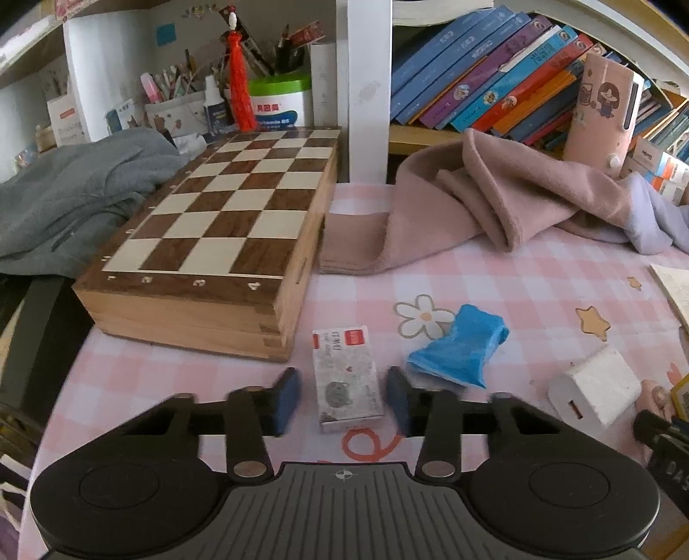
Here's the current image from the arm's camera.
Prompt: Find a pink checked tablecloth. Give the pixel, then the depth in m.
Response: column 538, row 280, 0.224 m

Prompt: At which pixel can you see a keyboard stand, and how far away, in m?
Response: not in the image

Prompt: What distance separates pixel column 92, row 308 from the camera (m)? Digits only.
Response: 0.164

